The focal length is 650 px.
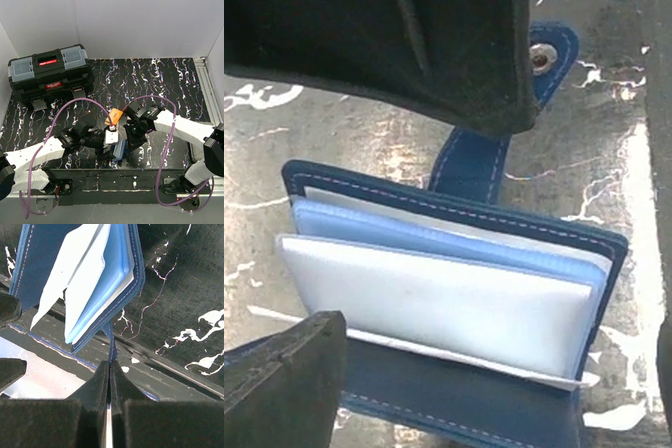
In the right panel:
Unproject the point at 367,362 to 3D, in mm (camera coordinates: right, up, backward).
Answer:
(-21, -37, -174)

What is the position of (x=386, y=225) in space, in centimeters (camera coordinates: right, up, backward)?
(-1.6, -0.1, -17.7)

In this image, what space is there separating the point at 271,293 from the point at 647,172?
152mm

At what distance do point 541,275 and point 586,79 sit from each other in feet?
0.43

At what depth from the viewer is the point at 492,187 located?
0.624ft

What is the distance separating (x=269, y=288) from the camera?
25.6 centimetres

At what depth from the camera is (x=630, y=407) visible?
0.23m

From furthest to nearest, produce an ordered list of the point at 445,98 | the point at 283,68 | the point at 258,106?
the point at 258,106, the point at 445,98, the point at 283,68

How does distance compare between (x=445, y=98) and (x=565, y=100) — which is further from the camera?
(x=565, y=100)

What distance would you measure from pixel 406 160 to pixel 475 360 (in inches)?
4.35

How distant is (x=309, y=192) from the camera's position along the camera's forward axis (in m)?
0.19

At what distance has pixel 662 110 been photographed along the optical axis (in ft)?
0.84

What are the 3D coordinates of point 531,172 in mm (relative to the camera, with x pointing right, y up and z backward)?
(33, 20, -254)

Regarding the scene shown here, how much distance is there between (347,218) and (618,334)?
0.11m

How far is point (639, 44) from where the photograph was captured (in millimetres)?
261

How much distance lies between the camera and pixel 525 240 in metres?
0.17

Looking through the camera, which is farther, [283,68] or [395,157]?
[395,157]

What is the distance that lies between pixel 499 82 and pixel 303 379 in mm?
80

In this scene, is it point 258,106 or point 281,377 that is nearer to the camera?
point 281,377

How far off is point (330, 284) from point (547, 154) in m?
0.11

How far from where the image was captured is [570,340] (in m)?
0.16

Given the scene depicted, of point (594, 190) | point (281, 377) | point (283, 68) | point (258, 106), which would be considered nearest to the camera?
point (281, 377)

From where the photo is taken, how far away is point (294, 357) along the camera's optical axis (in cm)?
11.8
